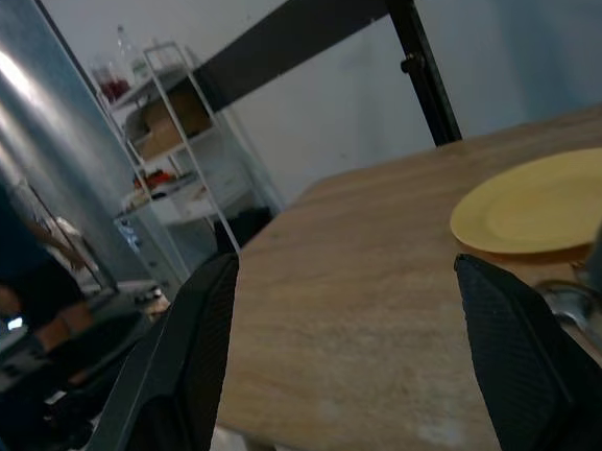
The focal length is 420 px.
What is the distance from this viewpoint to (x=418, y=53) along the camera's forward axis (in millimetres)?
1053

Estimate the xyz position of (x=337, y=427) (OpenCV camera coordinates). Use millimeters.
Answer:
(27, 149, 315)

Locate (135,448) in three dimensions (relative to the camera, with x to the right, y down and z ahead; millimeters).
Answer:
(-24, 32, 61)

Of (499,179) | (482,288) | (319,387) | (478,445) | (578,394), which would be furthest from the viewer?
(499,179)

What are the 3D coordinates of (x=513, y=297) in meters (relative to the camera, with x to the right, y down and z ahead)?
(0.041, 0.014, 0.082)

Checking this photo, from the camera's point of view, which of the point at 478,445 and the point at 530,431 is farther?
the point at 478,445

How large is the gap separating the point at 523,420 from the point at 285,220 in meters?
0.764

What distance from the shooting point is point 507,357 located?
83 millimetres

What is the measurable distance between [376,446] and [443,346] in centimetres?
9.4

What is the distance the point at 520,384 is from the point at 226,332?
0.059m

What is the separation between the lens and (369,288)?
0.460 m

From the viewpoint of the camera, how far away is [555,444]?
0.070m

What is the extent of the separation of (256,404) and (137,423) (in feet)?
1.119

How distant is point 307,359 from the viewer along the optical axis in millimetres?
401

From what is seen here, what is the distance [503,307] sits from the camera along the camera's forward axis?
0.083 m

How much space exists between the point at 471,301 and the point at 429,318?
28.6cm

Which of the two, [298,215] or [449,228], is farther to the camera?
[298,215]

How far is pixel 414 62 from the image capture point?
106.1 centimetres

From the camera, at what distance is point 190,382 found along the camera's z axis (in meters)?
0.071

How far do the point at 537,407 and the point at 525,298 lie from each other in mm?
20

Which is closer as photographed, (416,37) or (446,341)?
(446,341)

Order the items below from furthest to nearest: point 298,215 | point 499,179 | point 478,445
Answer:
point 298,215
point 499,179
point 478,445

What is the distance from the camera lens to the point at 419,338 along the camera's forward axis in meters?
0.353
